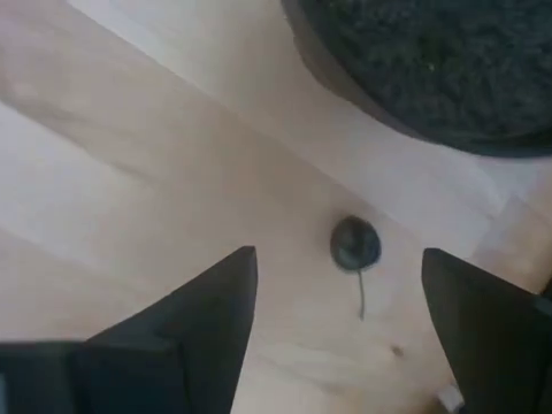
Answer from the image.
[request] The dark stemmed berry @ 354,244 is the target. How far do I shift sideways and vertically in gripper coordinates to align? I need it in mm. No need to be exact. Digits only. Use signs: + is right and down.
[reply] 9, 30
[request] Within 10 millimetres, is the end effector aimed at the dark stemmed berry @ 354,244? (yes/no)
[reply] no
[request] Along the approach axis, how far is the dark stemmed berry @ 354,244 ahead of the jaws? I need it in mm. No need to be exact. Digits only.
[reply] 76
